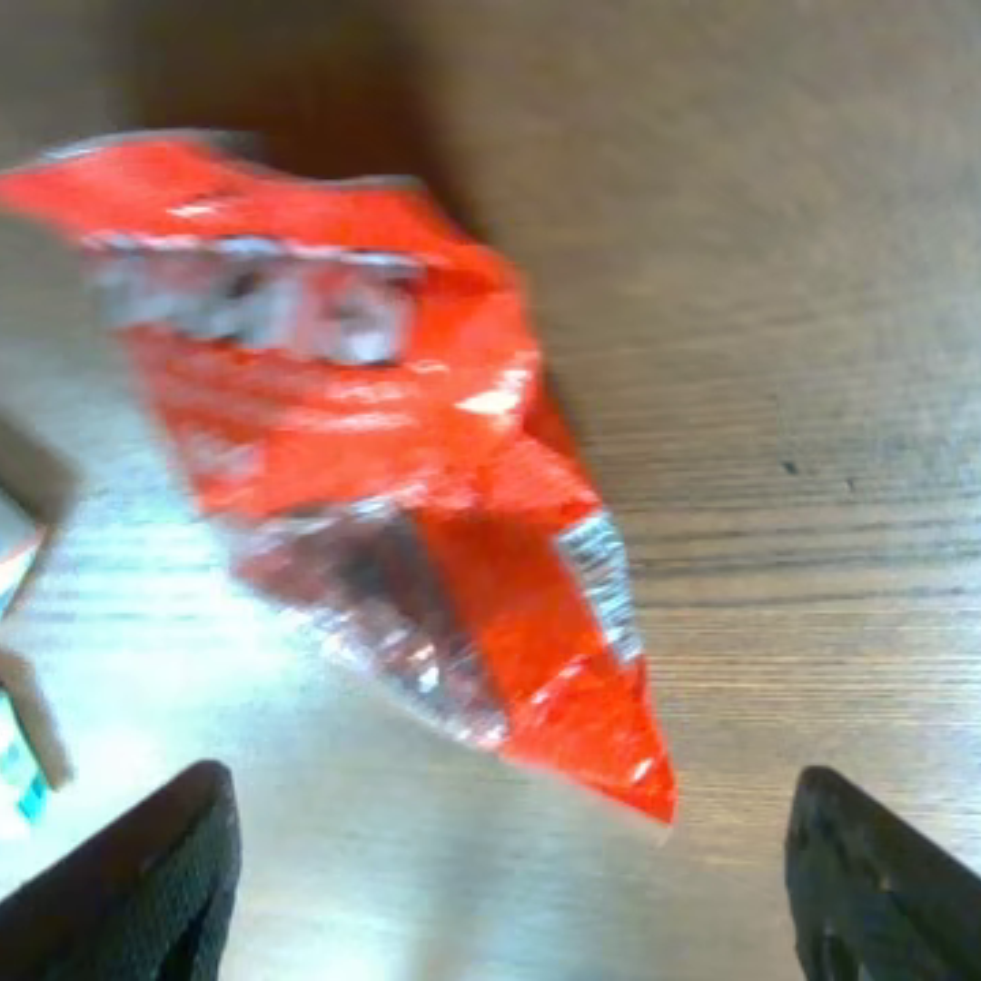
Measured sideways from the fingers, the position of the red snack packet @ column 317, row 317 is 1.3 inches to the left.
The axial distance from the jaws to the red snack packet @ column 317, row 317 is 2.9 inches.
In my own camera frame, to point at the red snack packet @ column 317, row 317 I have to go up.
